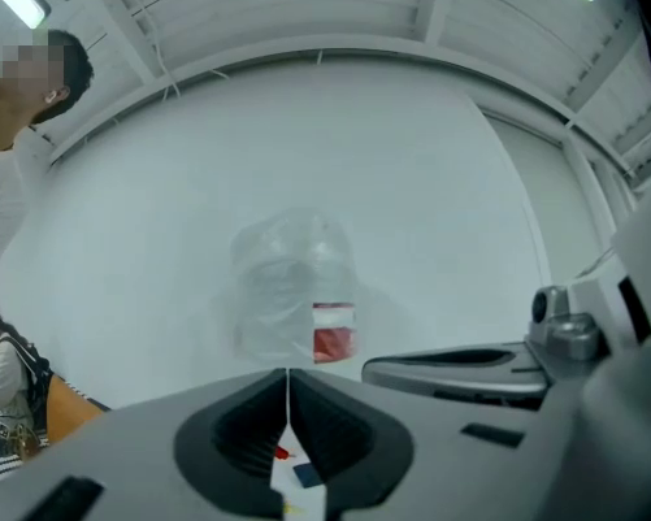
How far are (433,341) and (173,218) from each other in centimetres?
108.7

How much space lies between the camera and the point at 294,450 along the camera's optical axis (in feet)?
0.815

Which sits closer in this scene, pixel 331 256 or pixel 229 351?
pixel 331 256

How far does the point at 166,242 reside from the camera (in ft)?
2.108

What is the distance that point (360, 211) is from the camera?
2.283 feet

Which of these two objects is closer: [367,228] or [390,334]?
[390,334]

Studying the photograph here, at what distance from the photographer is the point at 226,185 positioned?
2.369ft

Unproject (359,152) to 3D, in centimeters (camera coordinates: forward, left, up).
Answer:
(78.0, -15.1, 45.0)

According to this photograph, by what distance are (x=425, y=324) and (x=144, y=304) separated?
3.386ft

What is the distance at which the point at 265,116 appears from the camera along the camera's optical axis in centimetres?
85.6

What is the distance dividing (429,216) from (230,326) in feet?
2.628

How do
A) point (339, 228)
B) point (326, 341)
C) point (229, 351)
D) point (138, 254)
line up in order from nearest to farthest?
point (326, 341), point (339, 228), point (229, 351), point (138, 254)

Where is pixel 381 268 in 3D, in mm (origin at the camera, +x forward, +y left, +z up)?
(637, -182, -24)

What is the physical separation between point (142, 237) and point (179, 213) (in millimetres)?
225

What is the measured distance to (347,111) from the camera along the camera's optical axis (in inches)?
34.16

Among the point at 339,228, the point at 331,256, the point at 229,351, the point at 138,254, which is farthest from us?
the point at 138,254

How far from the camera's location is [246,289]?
326mm

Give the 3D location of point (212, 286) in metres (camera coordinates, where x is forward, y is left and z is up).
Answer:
(0.598, 0.387, -0.088)

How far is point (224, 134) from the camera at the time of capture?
2.693 ft

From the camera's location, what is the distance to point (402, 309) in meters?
0.601

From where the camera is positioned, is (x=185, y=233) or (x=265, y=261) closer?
(x=265, y=261)

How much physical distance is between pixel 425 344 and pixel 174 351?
0.853 m

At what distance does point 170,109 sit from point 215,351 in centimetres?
162.2
